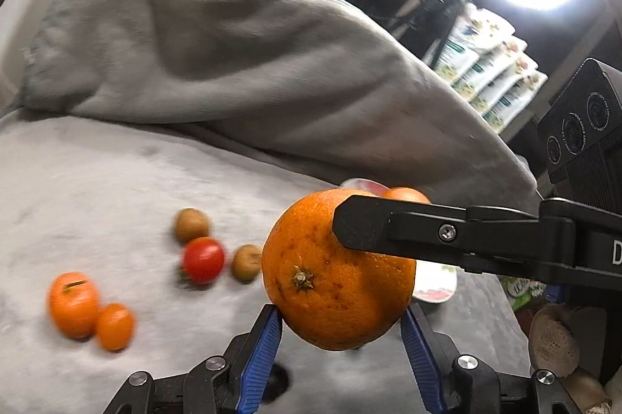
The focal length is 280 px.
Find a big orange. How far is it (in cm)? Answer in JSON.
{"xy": [336, 295], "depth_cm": 9.8}
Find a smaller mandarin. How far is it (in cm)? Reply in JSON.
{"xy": [116, 321], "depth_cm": 10.1}
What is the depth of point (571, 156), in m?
0.11
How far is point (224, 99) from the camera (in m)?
0.22
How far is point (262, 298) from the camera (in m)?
0.19
